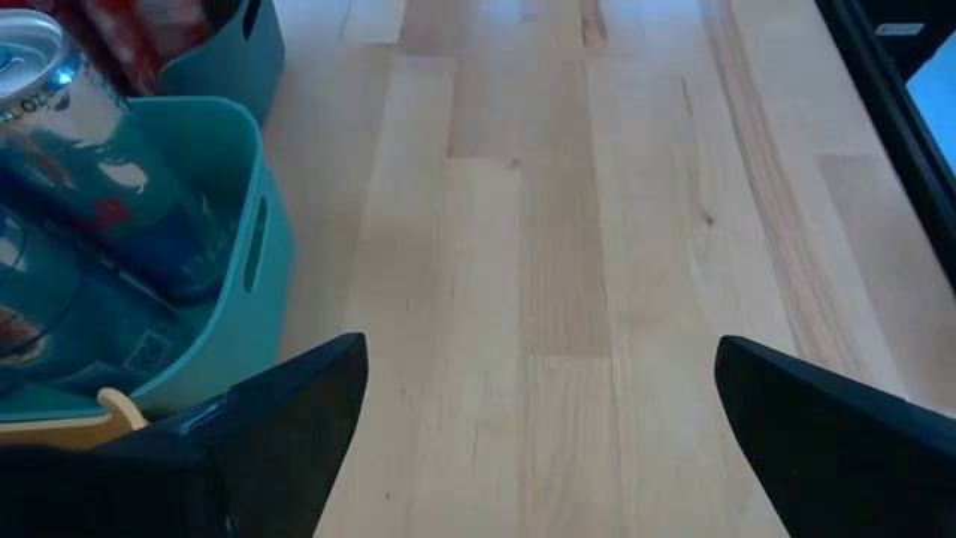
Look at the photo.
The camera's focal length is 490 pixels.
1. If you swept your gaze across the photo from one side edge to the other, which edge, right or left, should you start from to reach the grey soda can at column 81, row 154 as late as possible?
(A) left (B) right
(B) right
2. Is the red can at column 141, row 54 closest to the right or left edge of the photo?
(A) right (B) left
(B) left
